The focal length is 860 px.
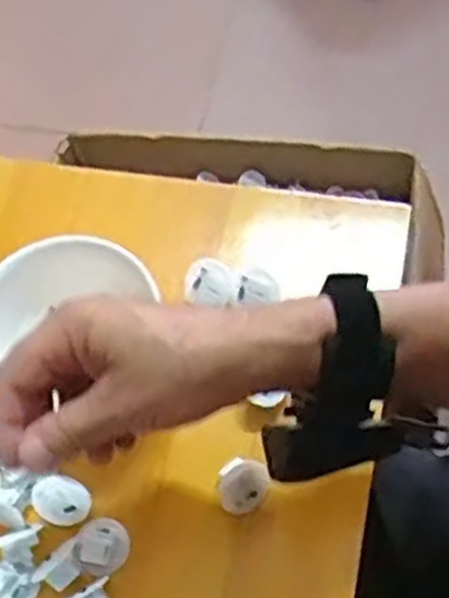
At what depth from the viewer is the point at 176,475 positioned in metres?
0.518

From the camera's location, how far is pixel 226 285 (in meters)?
0.562

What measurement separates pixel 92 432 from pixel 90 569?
0.118 m

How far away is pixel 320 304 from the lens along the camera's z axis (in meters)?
0.415

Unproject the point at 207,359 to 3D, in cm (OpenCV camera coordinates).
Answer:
(-0.8, 2.8, 40.0)

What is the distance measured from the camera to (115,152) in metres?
1.070

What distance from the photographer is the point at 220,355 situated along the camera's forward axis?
0.400 metres

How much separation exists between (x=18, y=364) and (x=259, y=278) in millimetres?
187

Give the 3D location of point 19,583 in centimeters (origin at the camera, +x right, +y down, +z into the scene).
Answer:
(-11.8, 16.2, 48.8)

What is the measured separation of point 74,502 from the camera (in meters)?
0.505

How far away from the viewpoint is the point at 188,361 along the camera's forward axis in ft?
1.311

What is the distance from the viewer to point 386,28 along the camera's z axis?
1.452m

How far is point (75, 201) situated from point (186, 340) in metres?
0.267

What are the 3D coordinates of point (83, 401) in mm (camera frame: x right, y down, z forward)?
(-65, 49, 408)

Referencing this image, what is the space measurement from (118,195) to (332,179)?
45.0 cm

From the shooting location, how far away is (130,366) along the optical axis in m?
0.401
